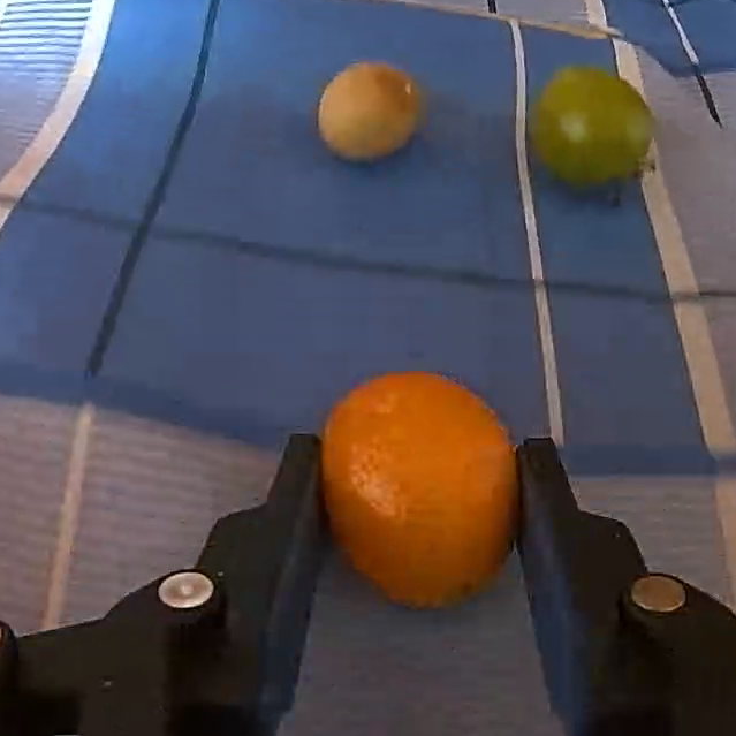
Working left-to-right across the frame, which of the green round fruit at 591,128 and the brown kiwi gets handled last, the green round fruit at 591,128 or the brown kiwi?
the green round fruit
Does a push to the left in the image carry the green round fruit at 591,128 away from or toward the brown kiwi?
toward
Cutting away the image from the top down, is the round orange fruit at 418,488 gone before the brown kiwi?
no
